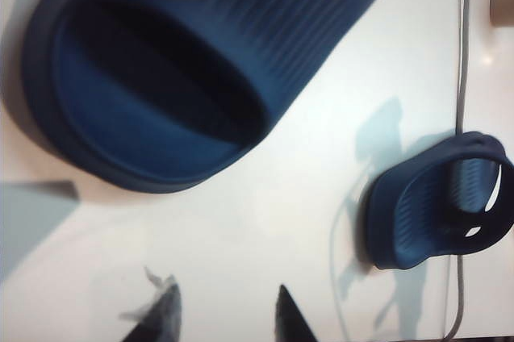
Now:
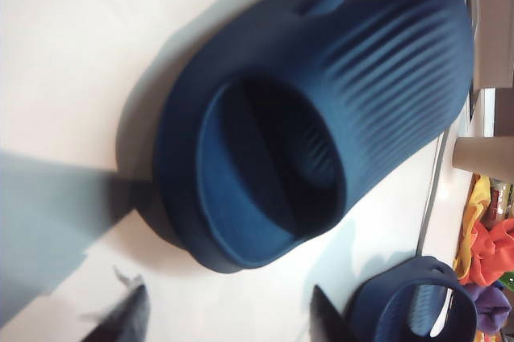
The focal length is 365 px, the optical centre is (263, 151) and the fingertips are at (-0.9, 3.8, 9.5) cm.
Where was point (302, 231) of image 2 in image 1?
[248, 138]
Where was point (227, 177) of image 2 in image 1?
[126, 105]
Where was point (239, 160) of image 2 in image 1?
[138, 87]
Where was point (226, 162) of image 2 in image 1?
[120, 90]
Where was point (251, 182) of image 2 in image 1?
[165, 105]
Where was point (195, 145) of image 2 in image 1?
[55, 84]
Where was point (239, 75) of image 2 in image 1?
[76, 1]
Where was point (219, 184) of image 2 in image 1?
[116, 115]
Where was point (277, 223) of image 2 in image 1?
[215, 135]
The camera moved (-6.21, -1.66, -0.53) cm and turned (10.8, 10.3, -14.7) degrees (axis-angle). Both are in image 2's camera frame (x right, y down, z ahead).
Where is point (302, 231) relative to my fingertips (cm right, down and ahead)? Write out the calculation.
In image 1: (248, 138)
Lens distortion: small
With the camera's turn undone = (248, 138) rotated by (-10.8, -10.3, 14.7) degrees = (176, 195)
Disparity in x = 176 - 302 = -126 px
Pixels from centre = 176 - 263 = -87 px
Depth = (focal length * move right - pixels from centre * move ahead) / disparity = (365 * (-6.21) - (-87) * (-0.53)) / (-126) = (-2266.65 - 46.11) / (-126) = -2312.76 / (-126) = 18.4 cm
Right of the camera = (x - centre x) * depth / focal length = (302 - 263) * 18.4 / 365 = 2.0 cm
Down from the camera = (y - centre y) * depth / focal length = (231 - 151) * 18.4 / 365 = 4.0 cm
From the fingertips = (right, down, depth) - fingertips = (2.0, 4.0, 18.4) - (-0.9, 3.8, 9.5) = (2.9, 0.2, 8.9) cm
Is that point where the fingertips would close? no
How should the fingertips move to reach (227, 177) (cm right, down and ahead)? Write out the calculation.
In image 1: (126, 105)
Lens distortion: small
With the camera's turn undone = (126, 105) rotated by (-10.8, -10.3, 14.7) degrees = (57, 128)
Disparity in x = 57 - 227 = -170 px
Pixels from centre = 57 - 263 = -206 px
Depth = (focal length * move right - pixels from centre * move ahead) / disparity = (365 * (-6.21) - (-206) * (-0.53)) / (-170) = (-2266.65 - 109.18) / (-170) = -2375.83 / (-170) = 14.0 cm
Right of the camera = (x - centre x) * depth / focal length = (227 - 263) * 14.0 / 365 = -1.4 cm
Down from the camera = (y - centre y) * depth / focal length = (177 - 151) * 14.0 / 365 = 1.0 cm
From the fingertips = (right, down, depth) - fingertips = (-1.4, 1.0, 14.0) - (-0.9, 3.8, 9.5) = (-0.5, -2.8, 4.5) cm
Is that point where the fingertips would close? no
